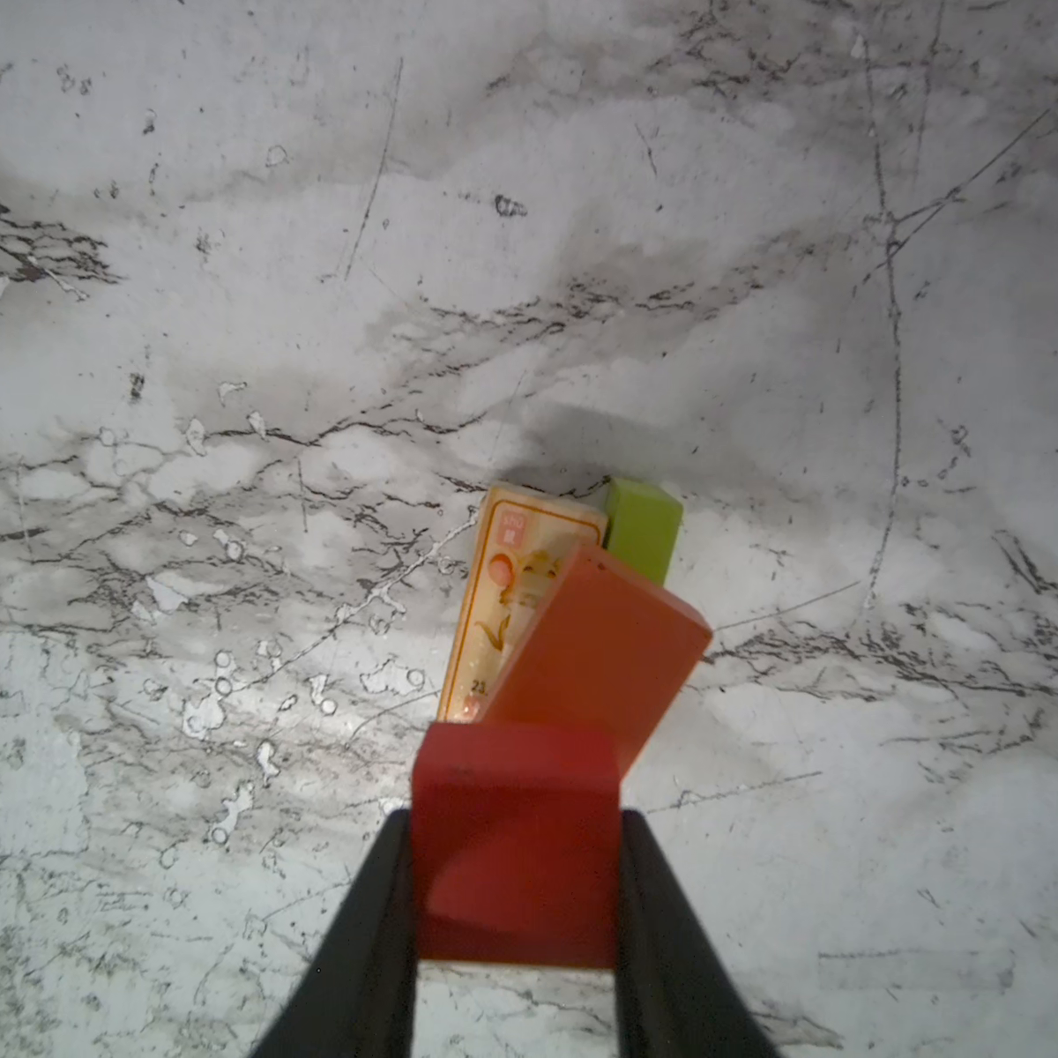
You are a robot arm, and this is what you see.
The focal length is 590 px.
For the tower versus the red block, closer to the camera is the red block.
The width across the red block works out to 30 millimeters.
